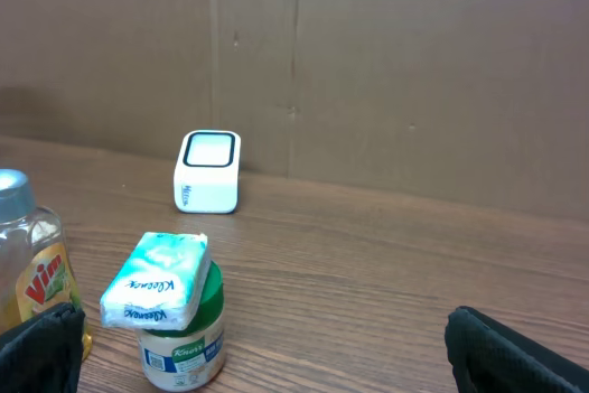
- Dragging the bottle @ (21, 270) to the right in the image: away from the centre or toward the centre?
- toward the centre
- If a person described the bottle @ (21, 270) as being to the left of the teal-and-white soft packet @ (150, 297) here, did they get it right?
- yes
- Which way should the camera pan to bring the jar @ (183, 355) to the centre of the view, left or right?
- left
